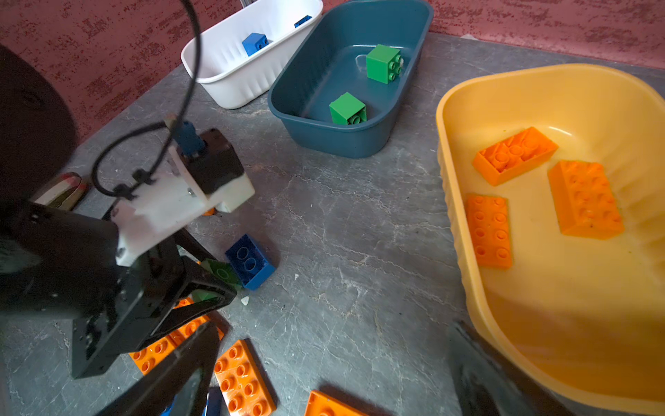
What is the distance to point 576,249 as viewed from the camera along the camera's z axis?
202 millimetres

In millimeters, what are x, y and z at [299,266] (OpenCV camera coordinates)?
(-31, 66, 254)

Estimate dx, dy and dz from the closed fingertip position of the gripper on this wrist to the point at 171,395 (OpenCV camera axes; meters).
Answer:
(-0.046, 0.004, -0.024)

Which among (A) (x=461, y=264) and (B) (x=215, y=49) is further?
(B) (x=215, y=49)

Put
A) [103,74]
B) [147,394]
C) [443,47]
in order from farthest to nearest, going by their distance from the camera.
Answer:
[103,74] > [443,47] > [147,394]

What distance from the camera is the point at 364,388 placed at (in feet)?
0.63

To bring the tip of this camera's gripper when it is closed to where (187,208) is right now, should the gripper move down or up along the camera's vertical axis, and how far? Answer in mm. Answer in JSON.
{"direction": "up", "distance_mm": 46}

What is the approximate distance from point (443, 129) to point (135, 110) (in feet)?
1.92

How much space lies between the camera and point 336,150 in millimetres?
292

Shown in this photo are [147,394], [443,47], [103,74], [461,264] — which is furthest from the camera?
[103,74]

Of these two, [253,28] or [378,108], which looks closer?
[378,108]

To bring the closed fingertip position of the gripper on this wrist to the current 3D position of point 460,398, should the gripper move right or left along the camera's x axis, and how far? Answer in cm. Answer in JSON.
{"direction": "right", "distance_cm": 4.8}

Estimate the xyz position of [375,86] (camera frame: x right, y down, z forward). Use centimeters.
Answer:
(7.2, -16.3, 35.4)

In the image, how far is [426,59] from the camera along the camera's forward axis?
0.36 m

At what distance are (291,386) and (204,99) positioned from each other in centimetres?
46.0

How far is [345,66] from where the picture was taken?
393mm

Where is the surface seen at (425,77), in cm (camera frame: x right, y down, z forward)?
(14.4, -17.1, 34.5)

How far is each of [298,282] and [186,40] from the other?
0.65 m

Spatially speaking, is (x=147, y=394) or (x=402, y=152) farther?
(x=402, y=152)

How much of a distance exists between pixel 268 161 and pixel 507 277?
11.75 inches

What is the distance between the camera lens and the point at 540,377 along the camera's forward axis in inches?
4.92

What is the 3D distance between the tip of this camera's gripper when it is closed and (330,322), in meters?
0.14

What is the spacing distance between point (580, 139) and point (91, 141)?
768 millimetres

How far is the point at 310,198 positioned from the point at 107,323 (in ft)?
0.66

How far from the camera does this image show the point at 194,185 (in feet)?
0.49

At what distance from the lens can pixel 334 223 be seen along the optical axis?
268mm

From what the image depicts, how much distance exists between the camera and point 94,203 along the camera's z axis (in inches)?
14.74
